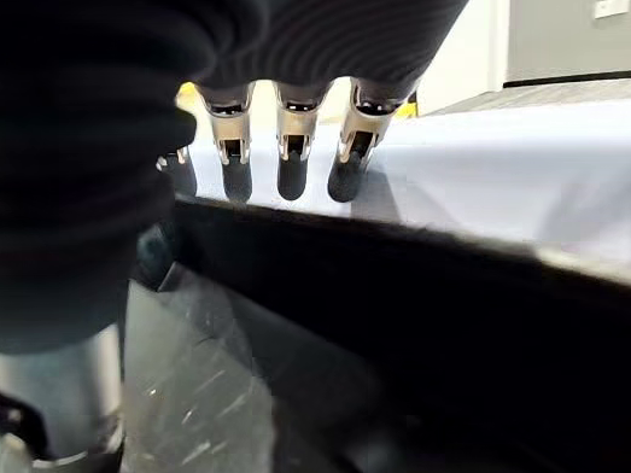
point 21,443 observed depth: 69 millimetres
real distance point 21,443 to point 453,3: 120 millimetres
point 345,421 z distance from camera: 112 millimetres
